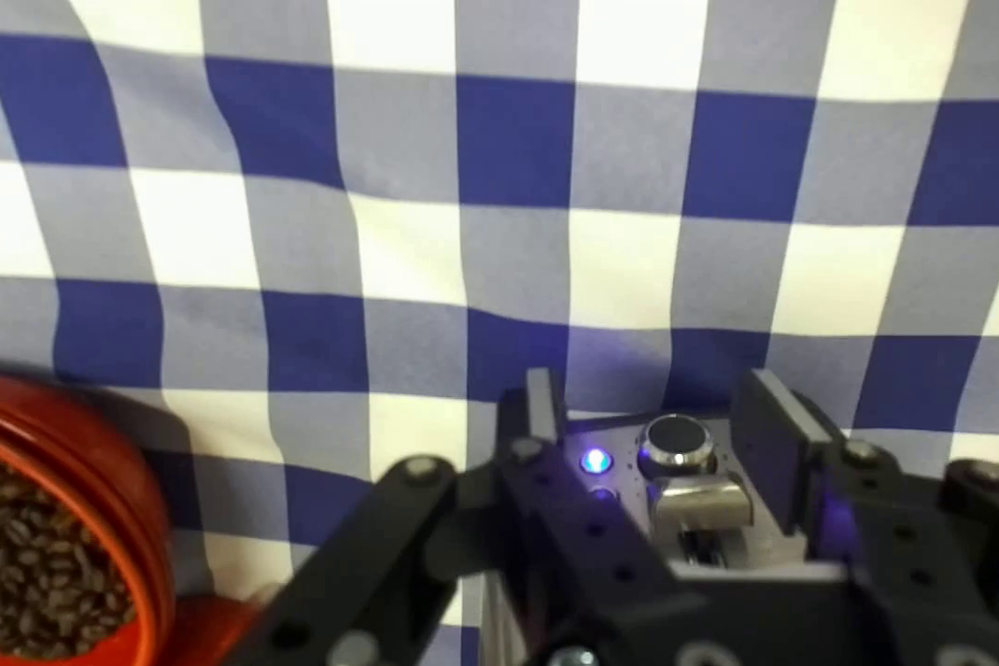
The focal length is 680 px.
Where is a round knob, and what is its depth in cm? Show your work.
Pixel: (674, 437)
Edge pixels: (639, 448), (713, 440)
Apparent size = √((713 − 639)² + (448 − 440)²) = 74 px
Real size ≈ 2.4 cm
Depth = focal length × real size / apparent size = 680 × 2.4 / 74 = 22.1 cm
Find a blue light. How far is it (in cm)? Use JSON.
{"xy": [596, 460], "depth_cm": 24.1}
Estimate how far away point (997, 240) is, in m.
0.247
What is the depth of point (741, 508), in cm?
21.4
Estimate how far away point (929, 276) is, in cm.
25.4
